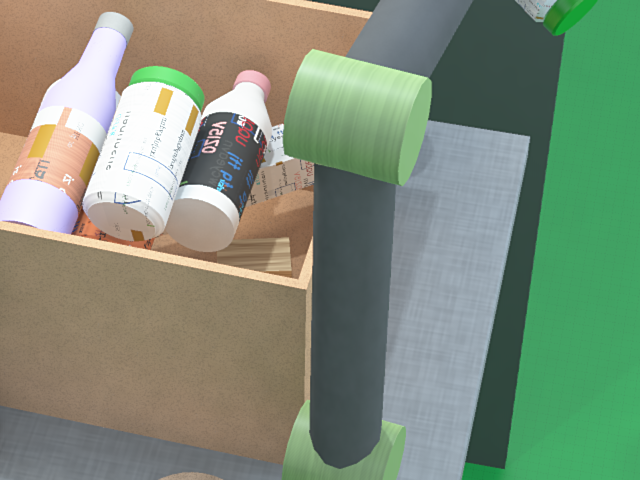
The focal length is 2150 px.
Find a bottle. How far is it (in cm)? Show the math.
Location: (222, 166)
Opposite edges: (192, 149), (257, 171)
Size in pixels = sqrt((257 - 192)^2 + (171 - 149)^2) = 69 px
Actual size ≈ 5.5 cm
Distance from the camera = focal length * actual size / size in pixels = 2150 * 5.5 / 69 = 171.4 cm
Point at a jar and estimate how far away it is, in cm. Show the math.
Location: (144, 154)
Opposite edges: (116, 236), (173, 70)
Size in pixels = sqrt((173 - 116)^2 + (236 - 70)^2) = 176 px
Actual size ≈ 13.8 cm
Distance from the camera = focal length * actual size / size in pixels = 2150 * 13.8 / 176 = 168.6 cm
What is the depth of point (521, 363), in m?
2.803
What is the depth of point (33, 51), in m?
1.865
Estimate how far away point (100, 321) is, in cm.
163.6
